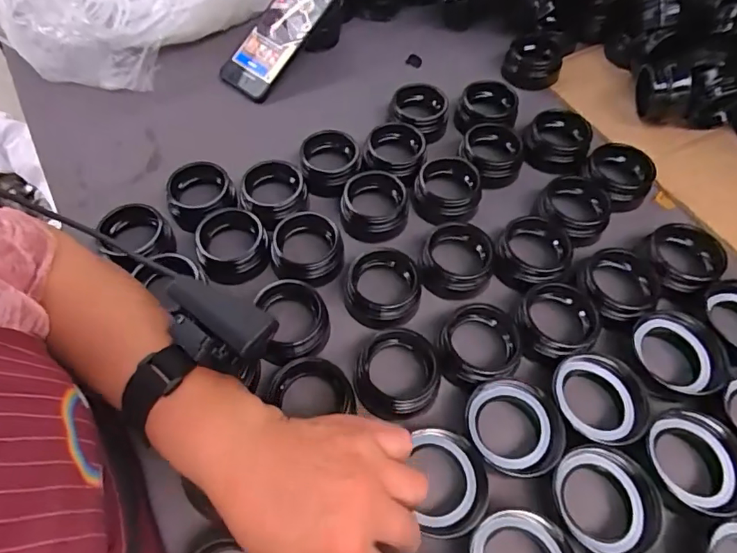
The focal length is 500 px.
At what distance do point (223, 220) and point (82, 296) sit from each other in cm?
16.0

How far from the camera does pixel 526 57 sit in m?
0.589

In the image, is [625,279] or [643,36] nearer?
[625,279]

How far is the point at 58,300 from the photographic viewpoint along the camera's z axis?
0.305 metres

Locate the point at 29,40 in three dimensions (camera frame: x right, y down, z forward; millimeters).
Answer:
(-410, -285, 558)

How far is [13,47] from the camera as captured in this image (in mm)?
557

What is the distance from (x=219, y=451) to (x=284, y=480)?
4.0 centimetres

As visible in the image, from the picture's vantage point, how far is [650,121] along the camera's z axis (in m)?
0.558

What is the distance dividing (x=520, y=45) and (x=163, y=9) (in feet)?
1.493

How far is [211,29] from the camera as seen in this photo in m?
0.632

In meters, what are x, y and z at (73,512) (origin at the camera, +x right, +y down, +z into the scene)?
(-0.149, 0.119, 0.245)

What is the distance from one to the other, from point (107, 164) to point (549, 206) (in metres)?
0.461

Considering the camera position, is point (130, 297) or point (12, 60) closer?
point (130, 297)

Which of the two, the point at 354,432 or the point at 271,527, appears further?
the point at 354,432

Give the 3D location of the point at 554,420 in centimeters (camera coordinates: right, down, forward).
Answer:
(12.9, 10.0, 36.3)

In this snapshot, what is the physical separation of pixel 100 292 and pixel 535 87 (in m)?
0.526

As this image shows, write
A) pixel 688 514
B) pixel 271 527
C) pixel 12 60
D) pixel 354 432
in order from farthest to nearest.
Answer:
1. pixel 12 60
2. pixel 688 514
3. pixel 354 432
4. pixel 271 527

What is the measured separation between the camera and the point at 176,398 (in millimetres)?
281

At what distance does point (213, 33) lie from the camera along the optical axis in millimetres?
635

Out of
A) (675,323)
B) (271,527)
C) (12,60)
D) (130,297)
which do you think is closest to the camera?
(271,527)

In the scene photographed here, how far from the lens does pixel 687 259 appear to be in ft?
1.512

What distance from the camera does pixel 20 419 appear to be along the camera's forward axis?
235 millimetres

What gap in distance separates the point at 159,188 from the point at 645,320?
0.475 meters
